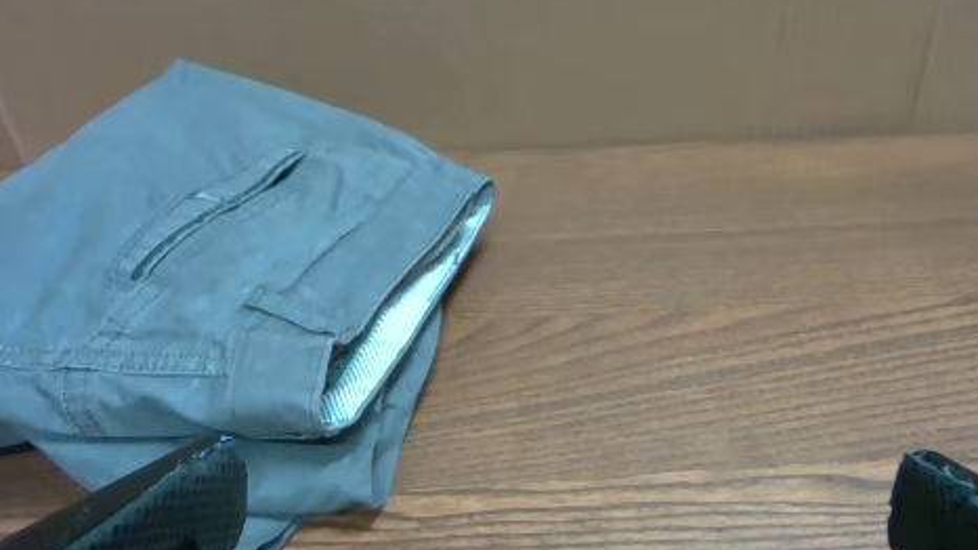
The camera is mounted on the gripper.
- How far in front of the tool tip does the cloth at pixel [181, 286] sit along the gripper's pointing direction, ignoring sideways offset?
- 7.6 inches.
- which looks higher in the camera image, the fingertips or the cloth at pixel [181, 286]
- The cloth at pixel [181, 286].
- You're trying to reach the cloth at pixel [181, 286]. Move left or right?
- Left.
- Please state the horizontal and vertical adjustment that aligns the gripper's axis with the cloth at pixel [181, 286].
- Left 6.9 inches, down 3.3 inches.
